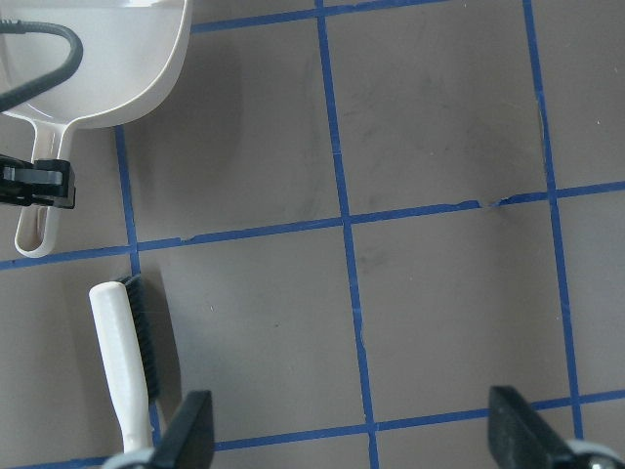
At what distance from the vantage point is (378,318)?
518 millimetres

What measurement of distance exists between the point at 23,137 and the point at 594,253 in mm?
666

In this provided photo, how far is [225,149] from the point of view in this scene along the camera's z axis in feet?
1.687

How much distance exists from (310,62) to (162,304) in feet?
1.063

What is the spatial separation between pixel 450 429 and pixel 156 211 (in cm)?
42.1

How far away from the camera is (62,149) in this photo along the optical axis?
40.4 cm

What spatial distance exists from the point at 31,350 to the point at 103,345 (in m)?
0.124

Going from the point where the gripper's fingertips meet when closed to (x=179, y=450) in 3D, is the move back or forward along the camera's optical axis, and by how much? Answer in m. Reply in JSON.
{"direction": "back", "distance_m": 0.049}

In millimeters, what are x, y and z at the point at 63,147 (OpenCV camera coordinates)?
(-229, -76, 406)

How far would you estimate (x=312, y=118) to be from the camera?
0.514 meters

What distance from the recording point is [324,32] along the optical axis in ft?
1.683

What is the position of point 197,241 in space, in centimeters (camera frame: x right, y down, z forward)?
(-13.8, 1.2, 51.6)

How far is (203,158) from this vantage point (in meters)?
0.514

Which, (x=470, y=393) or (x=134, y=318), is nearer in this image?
(x=134, y=318)

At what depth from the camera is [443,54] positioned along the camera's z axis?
1.686 ft

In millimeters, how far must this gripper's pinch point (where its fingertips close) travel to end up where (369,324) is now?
365

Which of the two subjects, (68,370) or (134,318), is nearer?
(134,318)

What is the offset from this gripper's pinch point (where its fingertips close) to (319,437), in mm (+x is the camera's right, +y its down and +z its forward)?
(-9, 177, 361)

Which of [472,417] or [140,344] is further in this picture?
[472,417]

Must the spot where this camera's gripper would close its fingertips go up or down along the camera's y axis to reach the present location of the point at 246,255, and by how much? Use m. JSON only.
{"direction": "up", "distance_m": 0.032}

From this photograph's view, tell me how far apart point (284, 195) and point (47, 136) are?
23.9 cm

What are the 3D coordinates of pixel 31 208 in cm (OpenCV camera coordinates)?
(-24.3, -1.9, 38.1)

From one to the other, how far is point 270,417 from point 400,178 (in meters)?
0.313

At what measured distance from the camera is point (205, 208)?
0.515 meters

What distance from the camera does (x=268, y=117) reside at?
51.4cm
